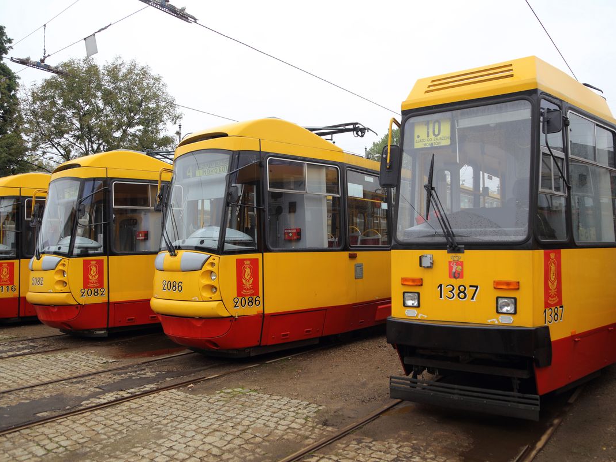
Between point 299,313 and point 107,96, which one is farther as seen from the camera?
point 107,96

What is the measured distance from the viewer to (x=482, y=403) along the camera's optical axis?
4.89 meters

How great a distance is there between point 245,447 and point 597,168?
4623 millimetres

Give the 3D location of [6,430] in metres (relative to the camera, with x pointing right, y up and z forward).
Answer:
(-2.94, -1.94, 5.42)

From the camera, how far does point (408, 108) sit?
18.9 feet

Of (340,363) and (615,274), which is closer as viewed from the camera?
(615,274)

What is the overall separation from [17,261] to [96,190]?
407 centimetres

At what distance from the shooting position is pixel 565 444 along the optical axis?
188 inches

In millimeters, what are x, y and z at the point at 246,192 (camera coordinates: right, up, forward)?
(-883, 557, 7888)

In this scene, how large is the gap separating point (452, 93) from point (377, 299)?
5134mm

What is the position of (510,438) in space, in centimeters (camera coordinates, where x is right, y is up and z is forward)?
(185, -189, 499)

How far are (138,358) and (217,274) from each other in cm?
254

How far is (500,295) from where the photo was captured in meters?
4.94

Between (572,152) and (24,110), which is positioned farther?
(24,110)

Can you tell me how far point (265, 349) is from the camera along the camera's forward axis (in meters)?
8.33

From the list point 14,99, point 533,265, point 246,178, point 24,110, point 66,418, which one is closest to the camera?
point 533,265

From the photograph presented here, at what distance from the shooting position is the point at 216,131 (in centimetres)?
807

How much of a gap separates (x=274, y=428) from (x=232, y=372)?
2422mm

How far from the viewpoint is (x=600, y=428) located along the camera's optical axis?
16.9ft

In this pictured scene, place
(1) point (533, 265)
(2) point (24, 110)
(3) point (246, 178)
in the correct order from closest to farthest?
(1) point (533, 265), (3) point (246, 178), (2) point (24, 110)

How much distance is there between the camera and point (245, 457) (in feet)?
15.3

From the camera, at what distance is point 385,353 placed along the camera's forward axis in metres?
8.69

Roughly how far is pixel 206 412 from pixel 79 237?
5.61m
